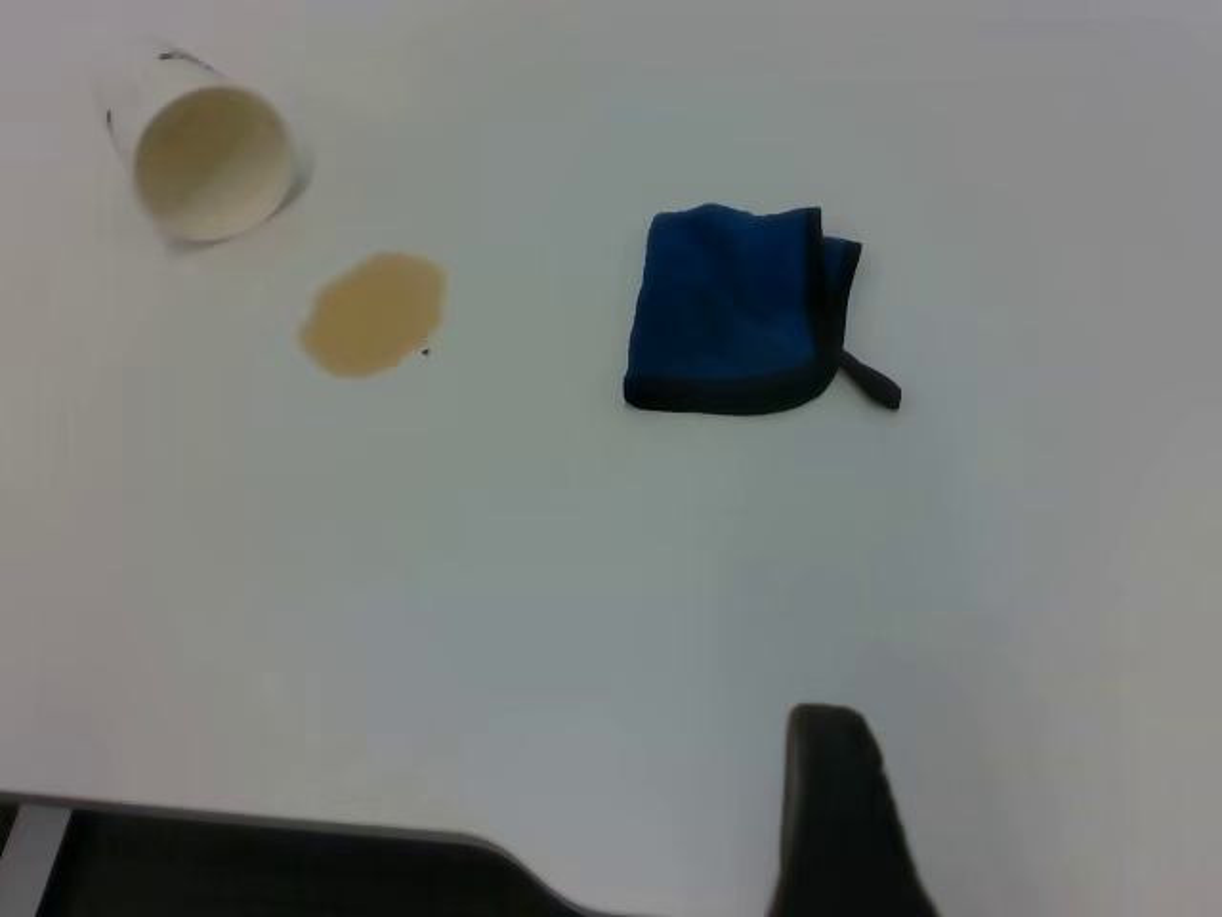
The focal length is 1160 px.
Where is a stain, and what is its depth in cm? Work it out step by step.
Position in the image: (379, 314)
Endpoints: (311, 356), (444, 273)
Apparent size = sqrt((444 - 311)^2 + (356 - 273)^2) = 157 px
True size ≈ 8.5 cm
Depth = focal length * true size / apparent size = 1160 * 8.5 / 157 = 62.8 cm
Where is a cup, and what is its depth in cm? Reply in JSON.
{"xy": [201, 142], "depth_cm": 63.5}
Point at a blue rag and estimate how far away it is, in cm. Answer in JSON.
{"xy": [745, 295], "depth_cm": 59.6}
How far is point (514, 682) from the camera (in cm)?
50.3
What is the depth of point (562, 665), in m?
0.51
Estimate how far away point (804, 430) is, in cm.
56.4
